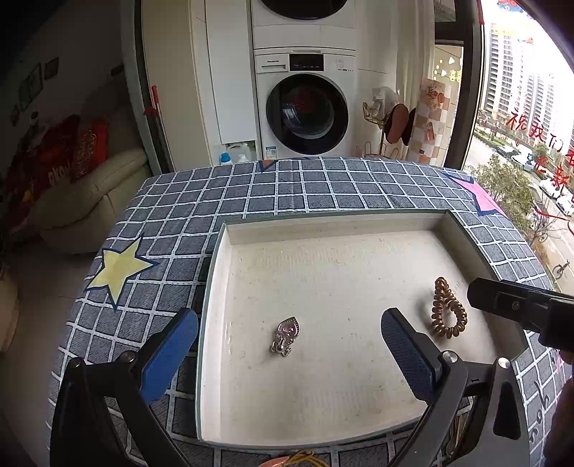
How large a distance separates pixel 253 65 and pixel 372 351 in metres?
1.387

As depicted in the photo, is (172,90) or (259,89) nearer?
(172,90)

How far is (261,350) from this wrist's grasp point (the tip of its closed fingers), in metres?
0.067

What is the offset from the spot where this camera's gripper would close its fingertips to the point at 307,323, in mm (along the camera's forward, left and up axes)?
(52, -16, -32)

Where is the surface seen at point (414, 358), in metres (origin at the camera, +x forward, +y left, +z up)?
(0.070, -0.050, -0.045)

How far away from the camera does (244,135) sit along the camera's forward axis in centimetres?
127.1

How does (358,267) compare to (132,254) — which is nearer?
(358,267)

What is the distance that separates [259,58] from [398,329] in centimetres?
137.3

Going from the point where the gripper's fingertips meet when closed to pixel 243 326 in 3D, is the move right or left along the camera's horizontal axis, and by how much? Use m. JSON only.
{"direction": "left", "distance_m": 0.040}

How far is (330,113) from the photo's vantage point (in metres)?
1.023

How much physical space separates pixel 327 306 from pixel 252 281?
0.254 ft

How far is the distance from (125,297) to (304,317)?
0.208 m

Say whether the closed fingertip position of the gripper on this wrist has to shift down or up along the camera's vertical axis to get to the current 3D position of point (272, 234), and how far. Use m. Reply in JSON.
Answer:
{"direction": "up", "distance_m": 0.048}

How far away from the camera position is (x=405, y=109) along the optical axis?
2.874ft

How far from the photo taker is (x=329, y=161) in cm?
40.1

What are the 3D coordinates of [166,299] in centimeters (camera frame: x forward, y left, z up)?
(20.5, 13.0, -5.7)

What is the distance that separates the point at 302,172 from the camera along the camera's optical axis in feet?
1.244

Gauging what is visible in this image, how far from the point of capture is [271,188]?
34.6 centimetres

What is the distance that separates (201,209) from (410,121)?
114.0cm

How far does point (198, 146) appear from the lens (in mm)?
969

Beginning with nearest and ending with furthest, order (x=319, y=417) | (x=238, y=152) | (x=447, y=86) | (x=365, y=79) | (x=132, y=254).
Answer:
(x=319, y=417), (x=132, y=254), (x=447, y=86), (x=365, y=79), (x=238, y=152)

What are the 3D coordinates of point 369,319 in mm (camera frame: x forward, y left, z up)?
(180, -71, -65)

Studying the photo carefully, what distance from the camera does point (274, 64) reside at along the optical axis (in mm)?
930

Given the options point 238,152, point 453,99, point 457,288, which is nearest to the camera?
point 457,288

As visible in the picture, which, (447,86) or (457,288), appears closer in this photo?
(457,288)

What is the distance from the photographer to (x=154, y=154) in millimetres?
979

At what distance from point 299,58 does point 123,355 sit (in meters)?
1.382
